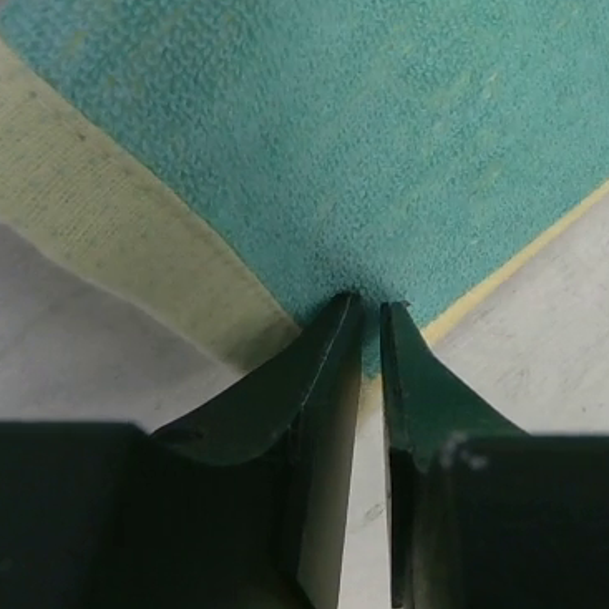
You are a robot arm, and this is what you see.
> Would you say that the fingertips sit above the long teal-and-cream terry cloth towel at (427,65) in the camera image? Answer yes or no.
no
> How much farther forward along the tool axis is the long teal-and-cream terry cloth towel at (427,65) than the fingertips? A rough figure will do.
around 1 inch
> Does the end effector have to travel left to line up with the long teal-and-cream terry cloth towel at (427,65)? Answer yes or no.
no
